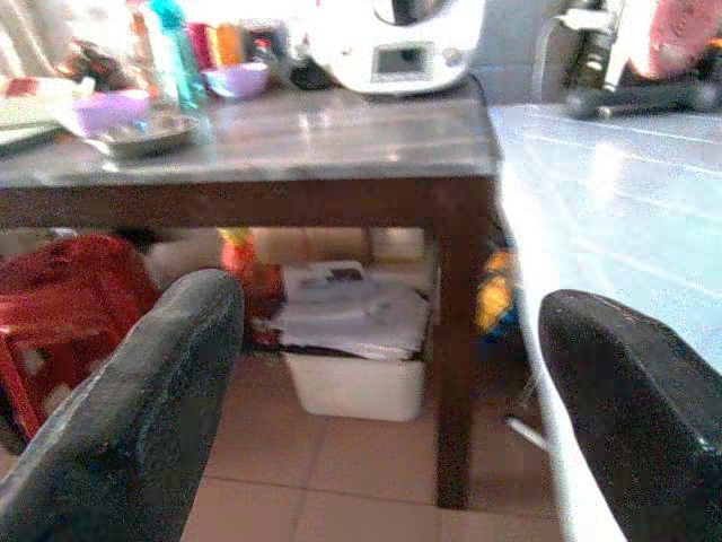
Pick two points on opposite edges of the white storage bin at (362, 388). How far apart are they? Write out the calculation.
Physical size ≈ 29.9 cm
Edges: (294, 384), (423, 392)
Apparent size = √((423 − 294)² + (392 − 384)²) = 129 px
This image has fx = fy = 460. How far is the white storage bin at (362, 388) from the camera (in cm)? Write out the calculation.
Depth = focal length × physical size / apparent size = 460 × 29.9 / 129 = 106.6 cm
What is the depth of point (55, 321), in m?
0.865
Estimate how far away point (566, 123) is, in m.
0.620
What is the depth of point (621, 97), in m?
0.614
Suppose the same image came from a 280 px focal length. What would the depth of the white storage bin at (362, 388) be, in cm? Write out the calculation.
Depth = focal length × physical size / apparent size = 280 × 29.9 / 129 = 64.9 cm
